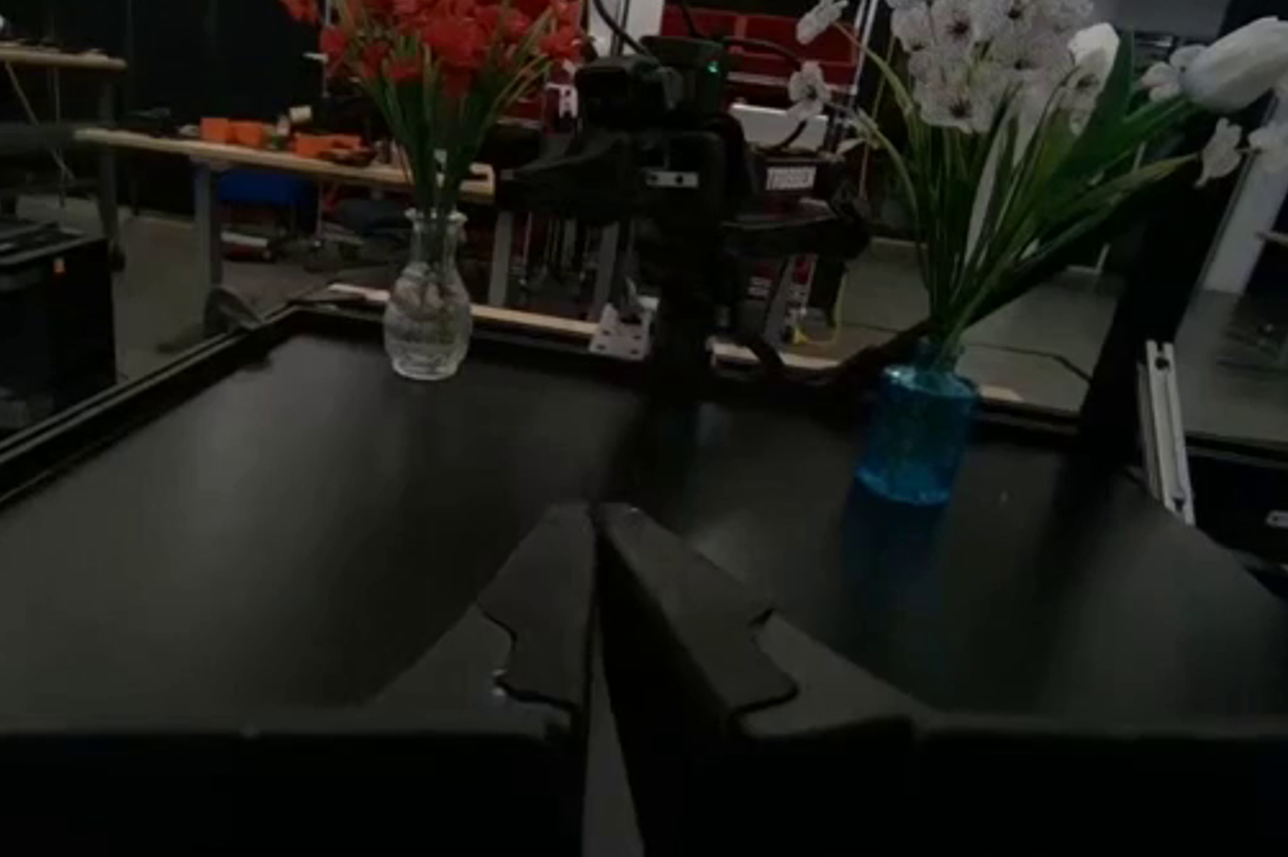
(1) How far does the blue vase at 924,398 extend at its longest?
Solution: About 10.1 cm, I think.
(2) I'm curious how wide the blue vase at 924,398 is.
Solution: Around 6.1 cm across.
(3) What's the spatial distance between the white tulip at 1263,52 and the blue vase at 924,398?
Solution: approx 24.7 cm
